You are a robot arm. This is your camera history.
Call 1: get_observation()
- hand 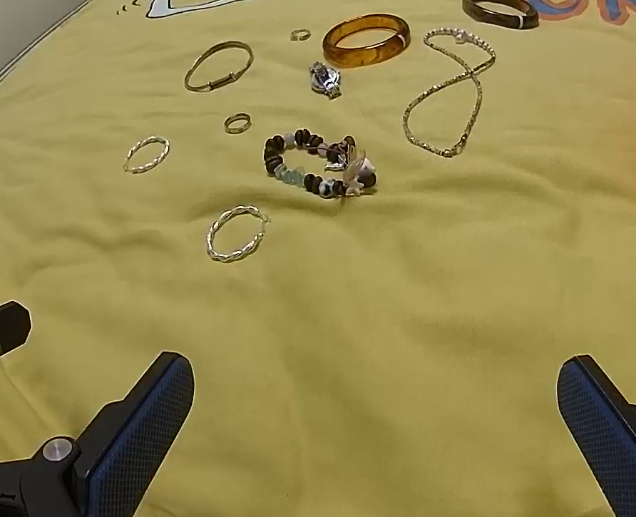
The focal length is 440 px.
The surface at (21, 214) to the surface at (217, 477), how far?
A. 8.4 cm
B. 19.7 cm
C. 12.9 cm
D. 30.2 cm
D.
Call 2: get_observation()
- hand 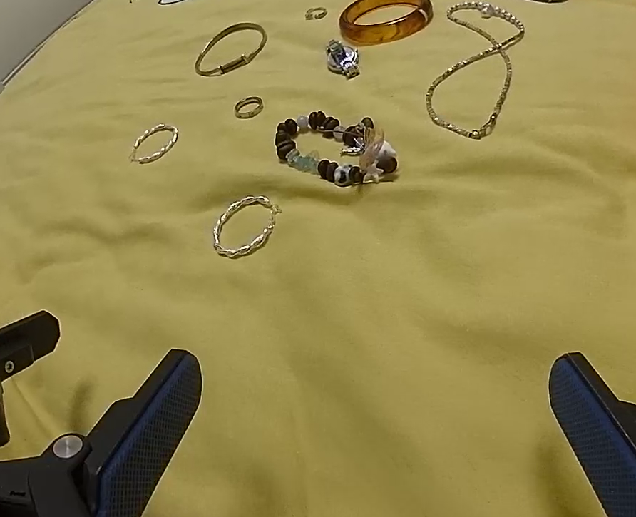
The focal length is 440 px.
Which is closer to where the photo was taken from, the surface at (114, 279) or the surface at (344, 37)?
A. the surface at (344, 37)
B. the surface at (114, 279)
B.
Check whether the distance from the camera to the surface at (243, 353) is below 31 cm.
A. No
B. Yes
B.
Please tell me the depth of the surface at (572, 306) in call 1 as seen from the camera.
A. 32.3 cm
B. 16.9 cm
B.
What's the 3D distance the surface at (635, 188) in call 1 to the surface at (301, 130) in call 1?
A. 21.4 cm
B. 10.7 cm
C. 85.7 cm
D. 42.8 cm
A.
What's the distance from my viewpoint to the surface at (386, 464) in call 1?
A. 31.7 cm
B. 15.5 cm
B.
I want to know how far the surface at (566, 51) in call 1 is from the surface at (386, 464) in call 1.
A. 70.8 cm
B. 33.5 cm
B.
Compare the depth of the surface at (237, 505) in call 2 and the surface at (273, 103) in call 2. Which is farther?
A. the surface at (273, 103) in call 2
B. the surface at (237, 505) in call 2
A.
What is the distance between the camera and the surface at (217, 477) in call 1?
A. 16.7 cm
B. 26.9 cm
A.
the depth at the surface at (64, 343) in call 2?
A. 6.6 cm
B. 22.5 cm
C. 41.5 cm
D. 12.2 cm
B.
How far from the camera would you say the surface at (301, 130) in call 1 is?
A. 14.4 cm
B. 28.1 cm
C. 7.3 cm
B.
